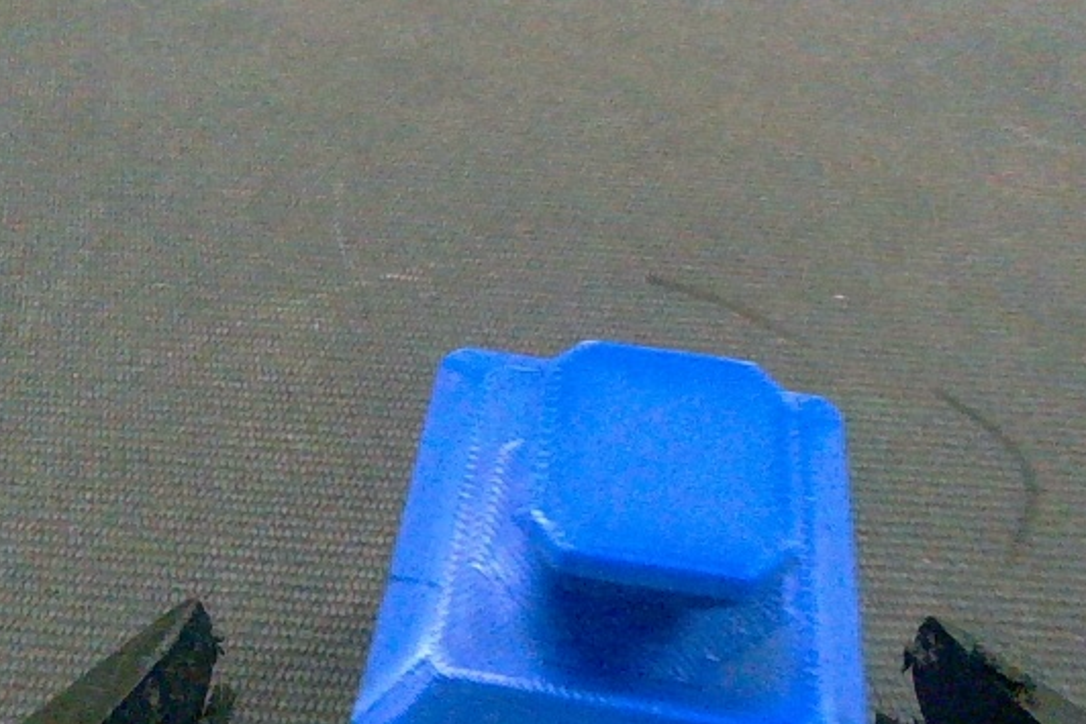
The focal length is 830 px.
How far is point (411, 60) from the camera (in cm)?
25.0
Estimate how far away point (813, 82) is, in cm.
25.5
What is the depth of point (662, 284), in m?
0.196
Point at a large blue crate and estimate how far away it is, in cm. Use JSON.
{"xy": [615, 671], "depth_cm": 6.5}
